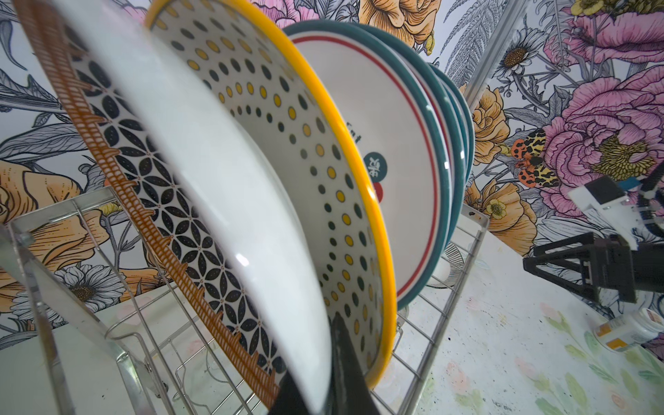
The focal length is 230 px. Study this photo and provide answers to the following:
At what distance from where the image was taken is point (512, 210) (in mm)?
748

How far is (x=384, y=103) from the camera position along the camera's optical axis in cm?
13.0

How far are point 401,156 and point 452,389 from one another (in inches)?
18.93

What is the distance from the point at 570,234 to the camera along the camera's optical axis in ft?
2.143

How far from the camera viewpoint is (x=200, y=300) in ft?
0.617

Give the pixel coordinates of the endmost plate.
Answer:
(215, 180)

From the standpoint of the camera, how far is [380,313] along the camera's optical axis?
0.071m

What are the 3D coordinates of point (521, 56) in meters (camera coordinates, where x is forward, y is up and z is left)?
(0.635, 0.364, -0.540)

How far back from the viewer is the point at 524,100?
65.3 centimetres

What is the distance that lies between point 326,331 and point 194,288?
0.159 metres

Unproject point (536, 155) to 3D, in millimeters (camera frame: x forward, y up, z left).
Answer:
(665, 119, -607)

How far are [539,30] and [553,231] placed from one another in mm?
509

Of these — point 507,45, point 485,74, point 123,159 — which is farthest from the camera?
point 485,74

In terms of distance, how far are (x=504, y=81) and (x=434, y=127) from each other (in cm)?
78.4

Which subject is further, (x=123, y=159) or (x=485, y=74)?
(x=485, y=74)

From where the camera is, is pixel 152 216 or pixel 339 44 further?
pixel 152 216

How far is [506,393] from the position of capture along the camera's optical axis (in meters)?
0.428

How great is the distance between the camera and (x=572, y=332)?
53.7 centimetres
